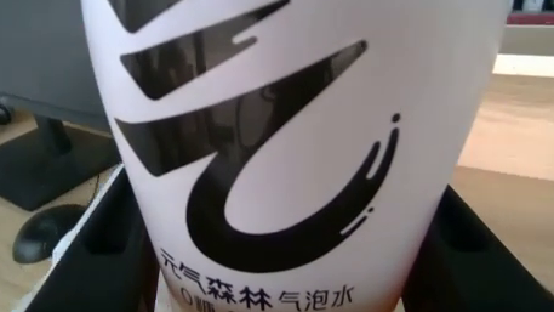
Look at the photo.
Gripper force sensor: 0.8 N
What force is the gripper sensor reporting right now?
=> The gripper force sensor reads 0.8 N.
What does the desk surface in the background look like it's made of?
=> Wood or wood-look laminate
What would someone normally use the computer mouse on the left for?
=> Moving a pointer and clicking
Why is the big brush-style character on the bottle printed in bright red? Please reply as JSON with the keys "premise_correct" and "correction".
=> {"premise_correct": false, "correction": "The big brush-style character is black, not red."}
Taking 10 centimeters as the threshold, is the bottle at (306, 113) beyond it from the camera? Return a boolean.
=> false
